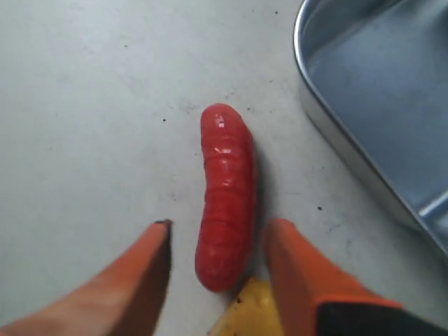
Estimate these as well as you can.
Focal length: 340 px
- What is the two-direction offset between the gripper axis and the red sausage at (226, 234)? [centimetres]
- right: 0.3 centimetres, down: 2.2 centimetres
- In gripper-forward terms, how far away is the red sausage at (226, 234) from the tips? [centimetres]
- 4.0 centimetres
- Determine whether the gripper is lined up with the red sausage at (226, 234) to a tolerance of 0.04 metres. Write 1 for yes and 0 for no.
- 1
